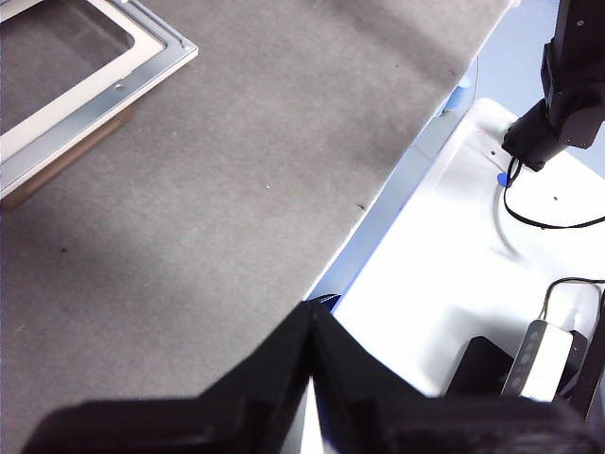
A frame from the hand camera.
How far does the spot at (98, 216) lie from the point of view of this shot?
36.9 cm

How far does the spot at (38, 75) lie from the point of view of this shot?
40.2 cm

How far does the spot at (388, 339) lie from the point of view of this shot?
39.3 cm

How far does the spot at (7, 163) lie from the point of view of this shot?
32.3 cm

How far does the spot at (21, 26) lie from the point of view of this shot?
41.6 cm

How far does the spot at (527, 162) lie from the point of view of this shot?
50.8 cm

